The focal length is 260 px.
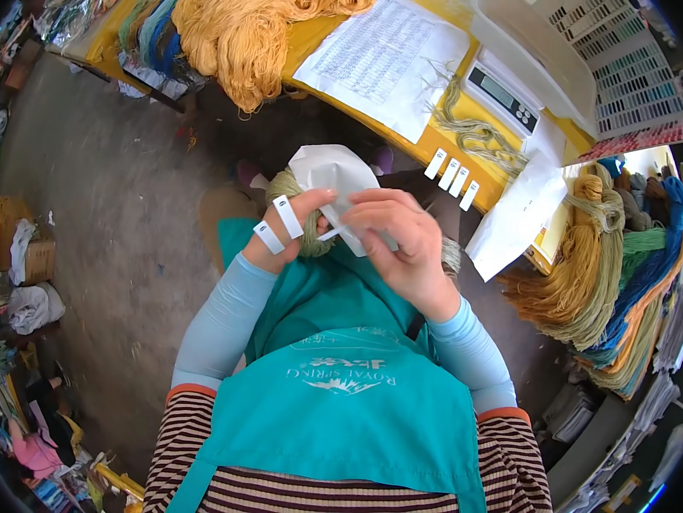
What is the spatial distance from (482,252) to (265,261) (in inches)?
12.47

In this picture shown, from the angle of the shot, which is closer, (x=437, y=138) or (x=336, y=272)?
(x=437, y=138)

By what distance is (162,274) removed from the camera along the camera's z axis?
3.273ft

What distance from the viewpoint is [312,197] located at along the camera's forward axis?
30.0 cm

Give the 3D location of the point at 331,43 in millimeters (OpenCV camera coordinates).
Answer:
(-12, -328, 310)

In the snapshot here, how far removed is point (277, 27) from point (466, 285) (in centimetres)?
112.5

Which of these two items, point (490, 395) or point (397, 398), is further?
point (490, 395)

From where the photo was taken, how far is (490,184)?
35.0 centimetres

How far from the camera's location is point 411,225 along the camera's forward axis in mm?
218

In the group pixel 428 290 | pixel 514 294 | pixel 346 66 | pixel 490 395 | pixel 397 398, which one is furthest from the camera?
pixel 514 294

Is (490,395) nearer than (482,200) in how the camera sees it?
Yes

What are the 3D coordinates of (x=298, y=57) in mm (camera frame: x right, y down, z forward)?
(-62, -303, 313)

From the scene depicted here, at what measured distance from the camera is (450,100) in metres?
0.328

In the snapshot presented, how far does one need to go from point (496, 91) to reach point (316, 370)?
46.9 centimetres

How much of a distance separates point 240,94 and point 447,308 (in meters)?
0.412

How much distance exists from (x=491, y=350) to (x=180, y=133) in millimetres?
1286

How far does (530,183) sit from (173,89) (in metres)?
1.199

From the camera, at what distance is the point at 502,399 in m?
0.281

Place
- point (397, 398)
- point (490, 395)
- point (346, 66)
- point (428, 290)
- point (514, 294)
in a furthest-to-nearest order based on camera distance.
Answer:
point (514, 294) → point (346, 66) → point (490, 395) → point (428, 290) → point (397, 398)

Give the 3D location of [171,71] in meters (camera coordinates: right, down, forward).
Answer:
(-0.319, -0.349, 0.326)

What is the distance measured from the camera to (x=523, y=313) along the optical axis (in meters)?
0.503

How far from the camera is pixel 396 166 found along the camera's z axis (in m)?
0.944

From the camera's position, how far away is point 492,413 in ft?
0.791
